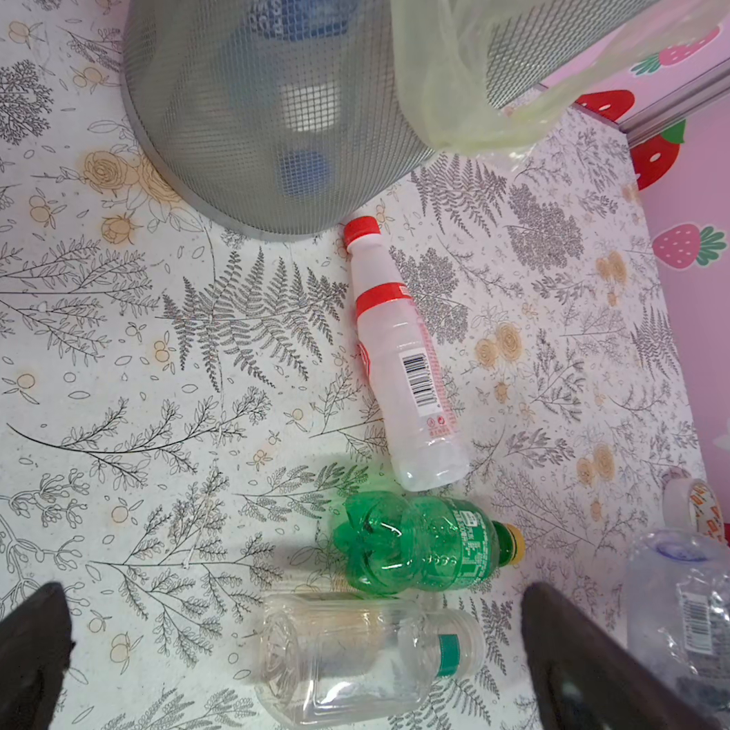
<question>To drag the yellow cap near 519,545 toward the middle of the image, which side of it do you hold, right or left?</question>
<answer>left</answer>
<question>If the camera image were accidentally flipped horizontally once, which side of the gripper would the yellow cap near 519,545 be on, right or left?</question>
<answer>left</answer>
